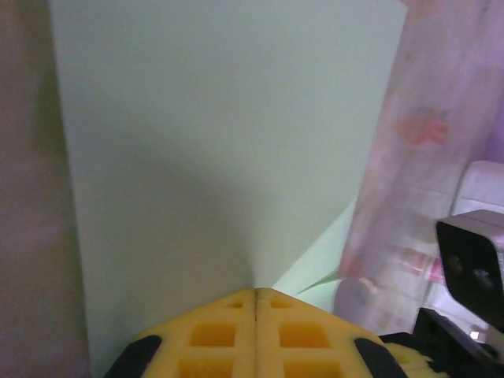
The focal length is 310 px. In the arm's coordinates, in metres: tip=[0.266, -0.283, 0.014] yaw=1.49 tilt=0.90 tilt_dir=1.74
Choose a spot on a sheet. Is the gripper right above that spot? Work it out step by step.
Sheet: pixel (221, 142)
Where the gripper would land: (255, 285)
Gap right in the picture ≈ -0.015 m
Gap up in the picture ≈ 0.047 m
Picture right, in the arm's axes = (cos(yaw), sin(yaw)) = (cos(1.49), sin(1.49)) = (0.081, 0.997)
Picture up, in the arm's axes = (-sin(yaw), cos(yaw)) = (-0.997, 0.081)
Move = gap right × picture right + gap up × picture up = -0.015 × (0.081, 0.997) + 0.047 × (-0.997, 0.081) = (-0.048, -0.011) m
New position = tip + move = (0.266, -0.283) + (-0.048, -0.011) = (0.218, -0.294) m
Distance to move = √((-0.048)² + (-0.011)²) = 0.049 m
Lined up (within 0.02 m)? 0.049 ≥ 0.02, so no
